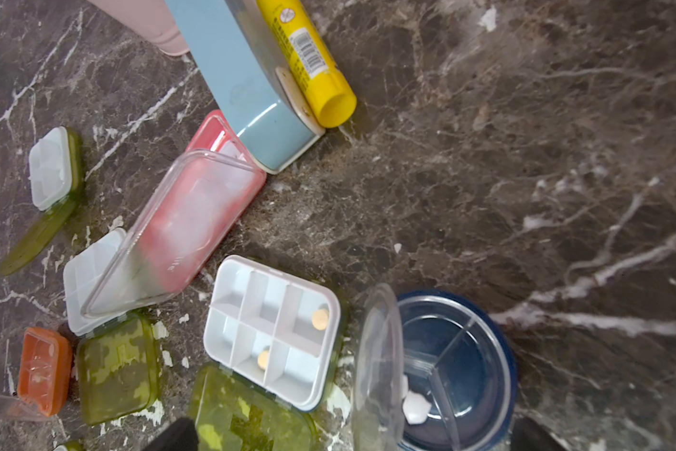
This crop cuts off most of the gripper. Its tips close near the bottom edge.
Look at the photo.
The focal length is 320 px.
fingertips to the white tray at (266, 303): 11.6 centimeters
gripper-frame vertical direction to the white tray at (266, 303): down
